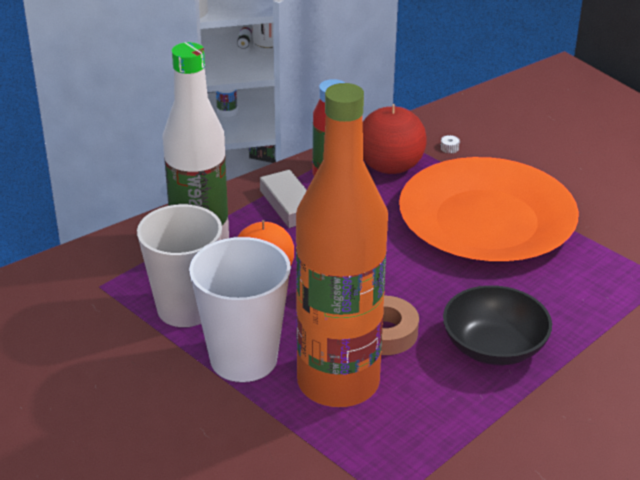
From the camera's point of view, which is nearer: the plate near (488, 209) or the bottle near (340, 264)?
the bottle
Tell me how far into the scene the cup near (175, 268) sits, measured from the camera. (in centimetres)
113 centimeters
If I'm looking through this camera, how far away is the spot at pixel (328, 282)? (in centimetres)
102 centimeters
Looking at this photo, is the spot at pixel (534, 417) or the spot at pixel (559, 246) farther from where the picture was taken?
the spot at pixel (559, 246)
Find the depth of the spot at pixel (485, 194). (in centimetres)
136 centimeters
